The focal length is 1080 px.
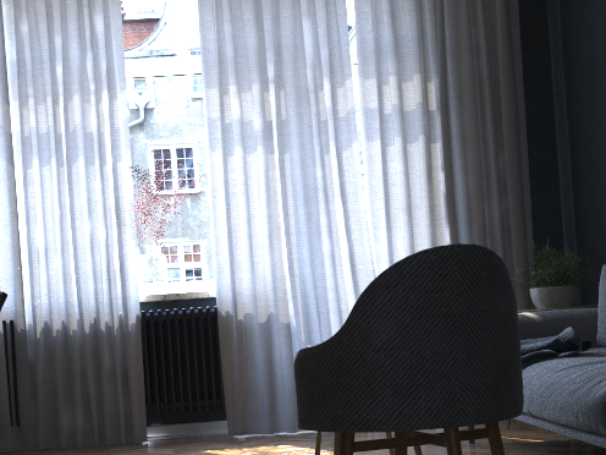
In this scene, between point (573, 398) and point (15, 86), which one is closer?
point (573, 398)

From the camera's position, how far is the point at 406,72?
6.26 m

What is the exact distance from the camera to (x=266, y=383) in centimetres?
603

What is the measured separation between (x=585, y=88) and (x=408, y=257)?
367 centimetres

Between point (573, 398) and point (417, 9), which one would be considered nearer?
point (573, 398)

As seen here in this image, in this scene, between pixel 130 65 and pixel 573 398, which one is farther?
pixel 130 65

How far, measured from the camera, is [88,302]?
6026mm

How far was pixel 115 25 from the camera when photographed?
6.19 metres

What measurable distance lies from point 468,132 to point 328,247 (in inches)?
40.8

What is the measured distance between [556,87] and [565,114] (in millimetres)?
213

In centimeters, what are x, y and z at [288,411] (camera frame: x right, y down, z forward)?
(-8, 103, 602)

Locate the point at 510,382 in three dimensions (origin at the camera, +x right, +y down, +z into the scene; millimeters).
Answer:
(537, 402, 2823)

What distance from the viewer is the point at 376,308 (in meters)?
2.71

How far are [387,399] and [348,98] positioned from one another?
3.74 metres

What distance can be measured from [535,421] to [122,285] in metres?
2.79

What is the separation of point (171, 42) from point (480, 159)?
6.47 ft

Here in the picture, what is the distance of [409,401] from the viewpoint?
2692mm

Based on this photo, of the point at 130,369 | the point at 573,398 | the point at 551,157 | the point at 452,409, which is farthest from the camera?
the point at 551,157

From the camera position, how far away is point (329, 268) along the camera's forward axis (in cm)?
614

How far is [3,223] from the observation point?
6068 millimetres

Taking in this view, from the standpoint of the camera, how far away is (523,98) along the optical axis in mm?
6370

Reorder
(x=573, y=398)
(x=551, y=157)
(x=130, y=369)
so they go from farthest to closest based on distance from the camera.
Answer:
1. (x=551, y=157)
2. (x=130, y=369)
3. (x=573, y=398)

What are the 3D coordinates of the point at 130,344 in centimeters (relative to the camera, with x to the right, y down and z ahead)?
(-97, 65, 600)
